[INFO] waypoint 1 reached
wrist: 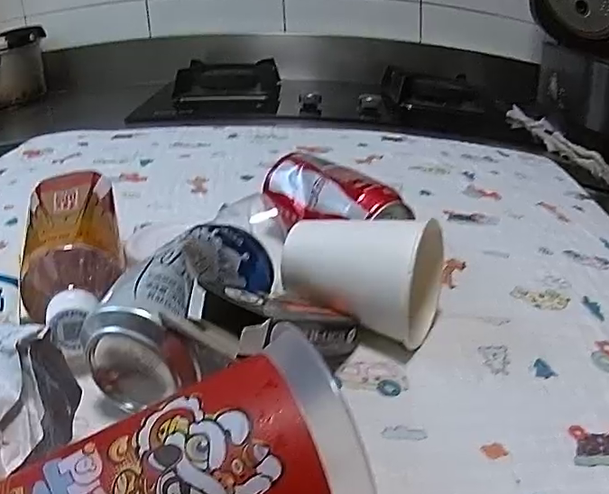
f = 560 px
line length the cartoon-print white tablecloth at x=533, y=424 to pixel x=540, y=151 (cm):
76.7
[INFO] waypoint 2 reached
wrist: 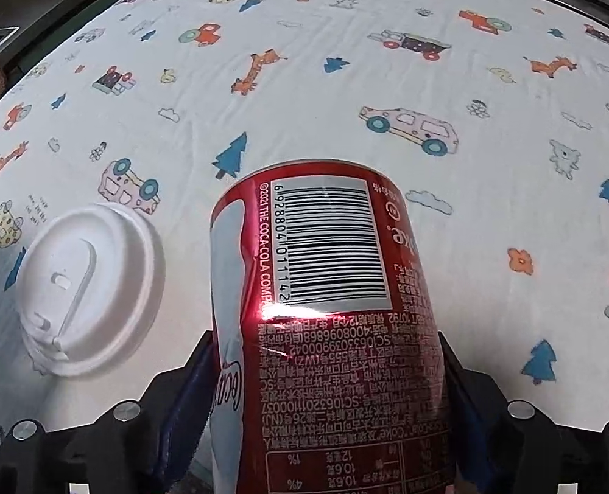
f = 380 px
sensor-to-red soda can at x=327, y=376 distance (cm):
7.2
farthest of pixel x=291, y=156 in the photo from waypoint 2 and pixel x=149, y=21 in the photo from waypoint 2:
pixel x=149, y=21 in the photo from waypoint 2
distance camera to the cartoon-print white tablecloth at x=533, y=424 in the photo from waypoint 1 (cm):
27.1
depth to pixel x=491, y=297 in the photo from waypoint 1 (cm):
38.7
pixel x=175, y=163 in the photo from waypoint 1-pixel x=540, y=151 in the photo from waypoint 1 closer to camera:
pixel x=175, y=163 in the photo from waypoint 1
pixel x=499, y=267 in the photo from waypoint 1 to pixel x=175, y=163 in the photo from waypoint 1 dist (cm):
38.0
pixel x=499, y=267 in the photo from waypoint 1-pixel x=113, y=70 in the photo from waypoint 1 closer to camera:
pixel x=499, y=267 in the photo from waypoint 1
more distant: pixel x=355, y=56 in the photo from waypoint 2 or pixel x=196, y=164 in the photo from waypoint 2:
pixel x=355, y=56 in the photo from waypoint 2
